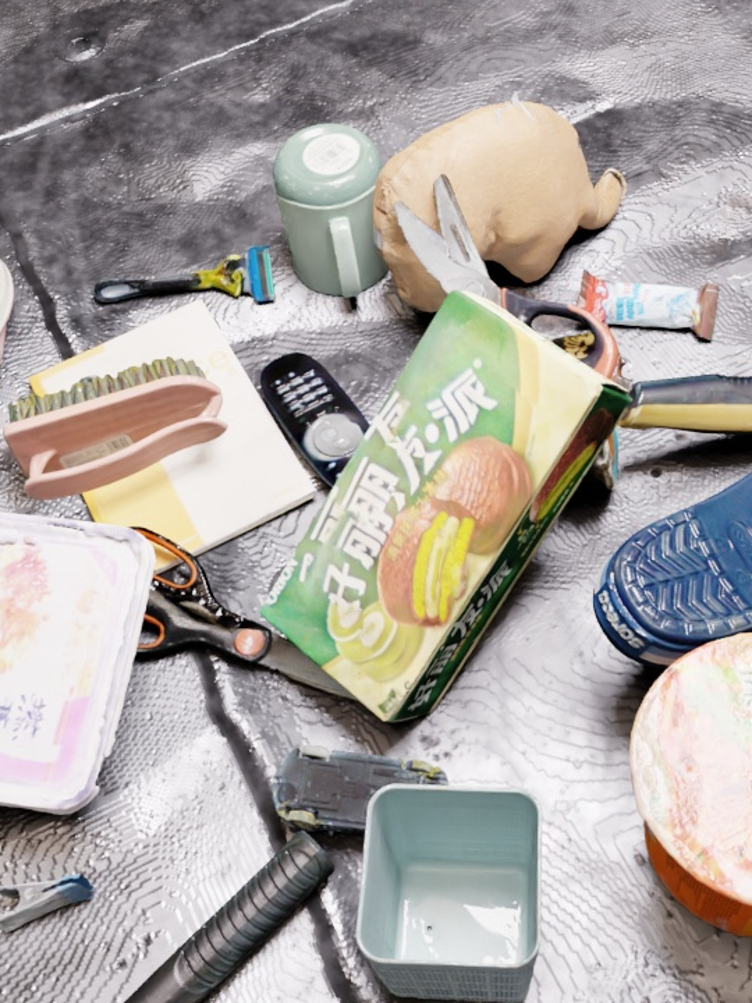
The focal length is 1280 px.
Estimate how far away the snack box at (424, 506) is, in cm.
76.8
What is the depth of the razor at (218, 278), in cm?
99.2
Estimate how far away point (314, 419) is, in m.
0.894
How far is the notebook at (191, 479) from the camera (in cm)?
91.8
